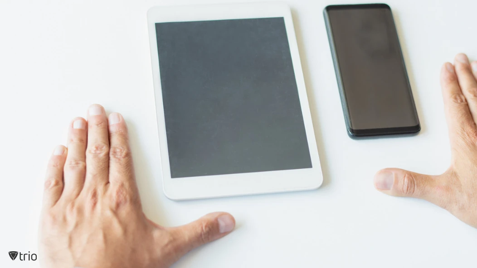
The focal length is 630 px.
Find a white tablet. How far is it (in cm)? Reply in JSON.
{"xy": [231, 101], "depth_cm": 58.8}
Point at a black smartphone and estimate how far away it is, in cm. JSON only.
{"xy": [370, 70], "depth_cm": 61.8}
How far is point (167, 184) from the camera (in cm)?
55.3
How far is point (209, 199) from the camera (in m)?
0.562
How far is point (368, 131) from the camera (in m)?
0.597
